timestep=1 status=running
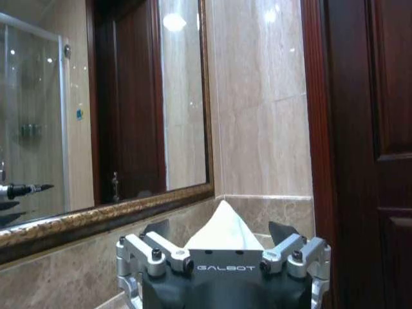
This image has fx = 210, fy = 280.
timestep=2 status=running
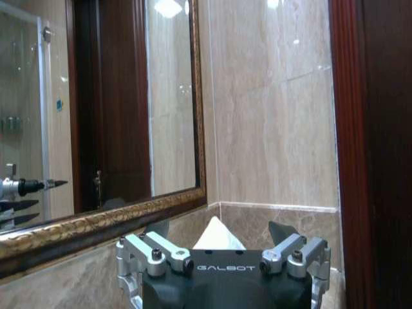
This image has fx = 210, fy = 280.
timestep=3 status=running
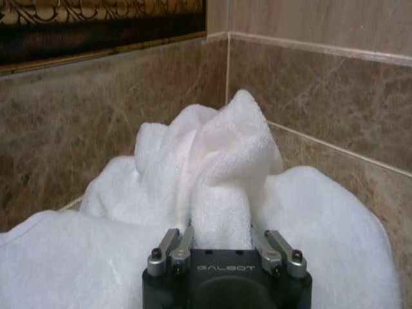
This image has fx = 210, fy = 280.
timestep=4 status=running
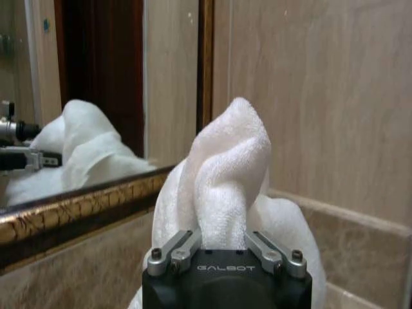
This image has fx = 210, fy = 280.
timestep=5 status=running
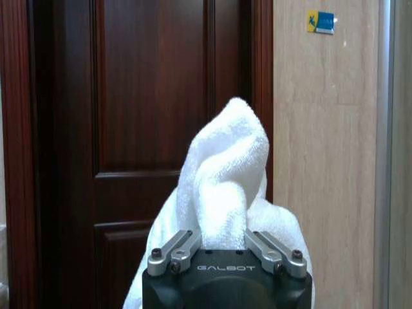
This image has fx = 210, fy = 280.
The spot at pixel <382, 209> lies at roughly 85 cm from the camera.
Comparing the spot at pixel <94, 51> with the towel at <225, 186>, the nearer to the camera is the towel at <225, 186>.
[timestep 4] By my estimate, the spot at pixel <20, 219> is 20 cm from the camera.
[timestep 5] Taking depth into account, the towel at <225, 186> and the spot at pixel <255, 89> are 62 cm apart.
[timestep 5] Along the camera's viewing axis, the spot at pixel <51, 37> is 65 cm out.
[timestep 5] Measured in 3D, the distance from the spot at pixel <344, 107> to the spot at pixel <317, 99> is 13 cm.
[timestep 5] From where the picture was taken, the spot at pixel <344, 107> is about 83 cm away.
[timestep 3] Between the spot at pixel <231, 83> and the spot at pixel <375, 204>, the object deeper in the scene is the spot at pixel <231, 83>.
